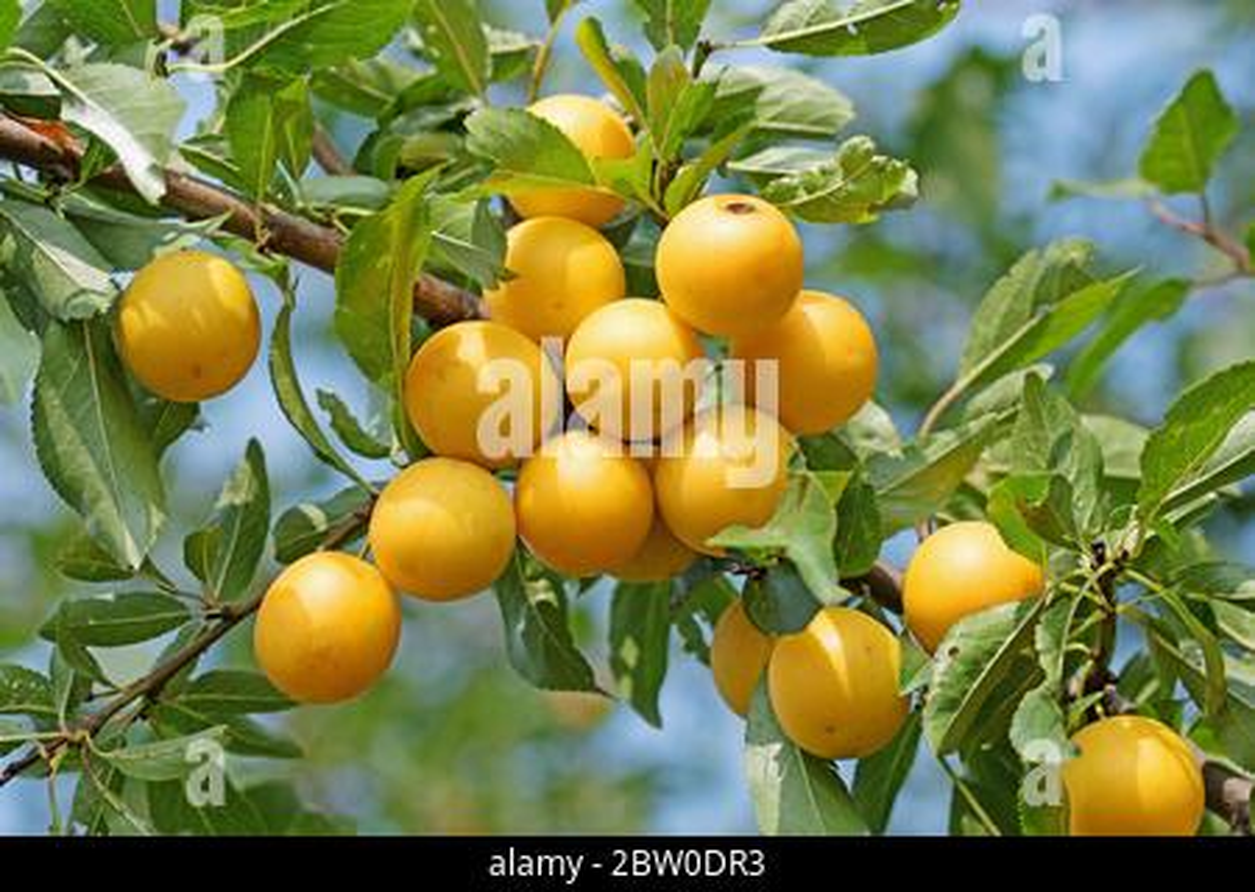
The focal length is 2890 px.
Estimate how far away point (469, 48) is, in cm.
59.1
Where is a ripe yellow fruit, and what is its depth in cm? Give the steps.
Pixel: (481, 394)
Opposite edges: (405, 374), (559, 416)
Size in pixels = √((559 − 405)² + (416 − 374)²) = 160 px
Actual size ≈ 2.8 cm
Depth = focal length × actual size ÷ size in pixels = 2890 × 2.8 ÷ 160 = 50.6 cm
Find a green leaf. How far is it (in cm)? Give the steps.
Pixel: (96, 441)
Opposite edges: (59, 324), (135, 567)
Size in pixels = √((135 − 59)² + (567 − 324)²) = 255 px
Actual size ≈ 4.5 cm
Depth = focal length × actual size ÷ size in pixels = 2890 × 4.5 ÷ 255 = 51.0 cm
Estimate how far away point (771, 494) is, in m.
0.51
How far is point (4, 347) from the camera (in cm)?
49.8
